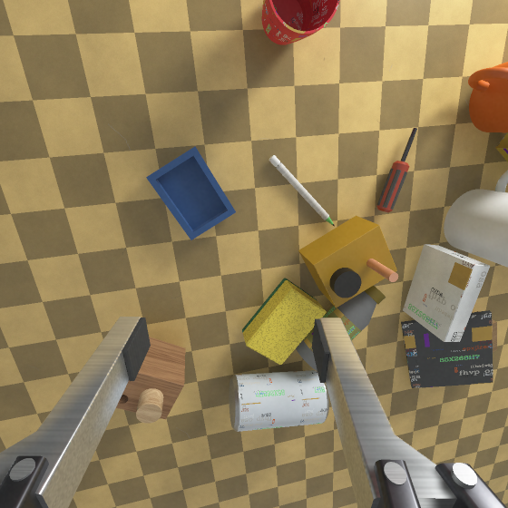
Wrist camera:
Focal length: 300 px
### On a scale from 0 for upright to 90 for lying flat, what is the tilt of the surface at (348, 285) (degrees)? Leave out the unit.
90

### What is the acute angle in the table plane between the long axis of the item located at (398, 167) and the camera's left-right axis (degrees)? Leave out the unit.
75

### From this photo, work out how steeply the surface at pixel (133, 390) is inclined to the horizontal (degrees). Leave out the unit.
0

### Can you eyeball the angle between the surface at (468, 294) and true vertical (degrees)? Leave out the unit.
89

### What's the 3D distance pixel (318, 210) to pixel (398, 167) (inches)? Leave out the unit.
4

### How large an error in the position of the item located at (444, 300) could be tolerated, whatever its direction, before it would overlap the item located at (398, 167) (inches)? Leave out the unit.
3

